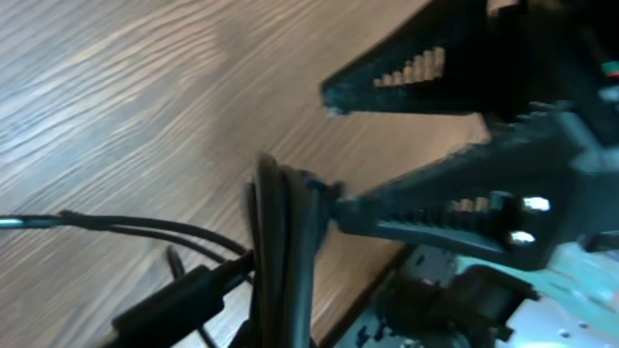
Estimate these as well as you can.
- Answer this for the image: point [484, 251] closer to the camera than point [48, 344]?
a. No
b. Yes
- b.
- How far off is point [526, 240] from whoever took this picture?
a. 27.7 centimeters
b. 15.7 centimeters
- b.
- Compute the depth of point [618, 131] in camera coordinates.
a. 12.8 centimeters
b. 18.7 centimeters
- a.
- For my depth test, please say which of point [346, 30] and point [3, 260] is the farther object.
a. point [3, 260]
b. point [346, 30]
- b.
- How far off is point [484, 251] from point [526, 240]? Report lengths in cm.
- 1.5 centimeters
